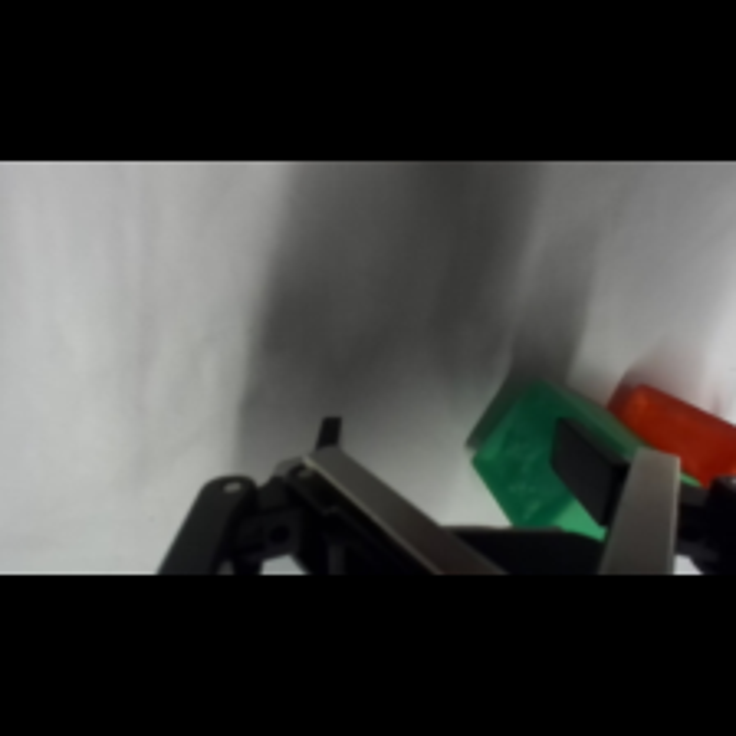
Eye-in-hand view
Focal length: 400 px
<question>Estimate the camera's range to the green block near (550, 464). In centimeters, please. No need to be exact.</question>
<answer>Somewhere near 15 cm.</answer>
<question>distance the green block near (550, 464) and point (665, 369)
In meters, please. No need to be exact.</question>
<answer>It's about 0.10 m.</answer>
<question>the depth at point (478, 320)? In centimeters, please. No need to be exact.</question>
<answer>It's roughly 19 cm from the lens.</answer>
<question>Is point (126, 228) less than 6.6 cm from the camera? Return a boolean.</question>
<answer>false</answer>
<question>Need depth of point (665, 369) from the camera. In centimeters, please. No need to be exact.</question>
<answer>Maybe 20 cm.</answer>
